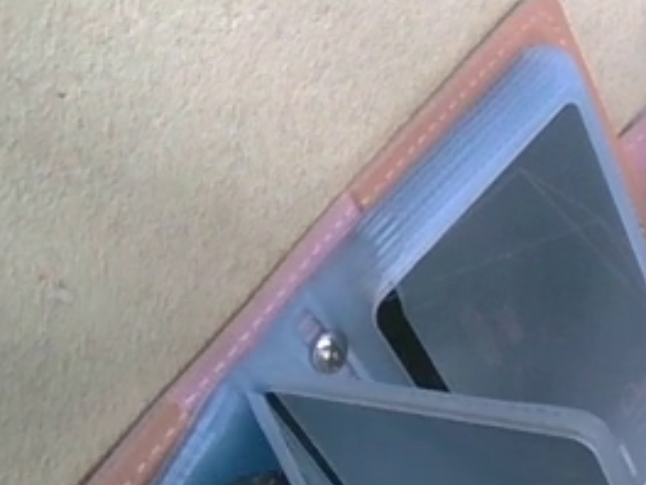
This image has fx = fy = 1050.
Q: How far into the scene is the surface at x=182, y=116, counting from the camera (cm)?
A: Approx. 15 cm.
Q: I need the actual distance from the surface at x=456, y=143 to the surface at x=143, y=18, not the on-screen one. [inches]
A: Approx. 2 in.
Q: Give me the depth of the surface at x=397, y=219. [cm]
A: Approx. 17 cm.
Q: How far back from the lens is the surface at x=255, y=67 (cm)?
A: Approx. 16 cm.
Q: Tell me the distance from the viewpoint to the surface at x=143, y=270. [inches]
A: Approx. 6 in.
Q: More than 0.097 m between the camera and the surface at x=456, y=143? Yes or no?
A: Yes.
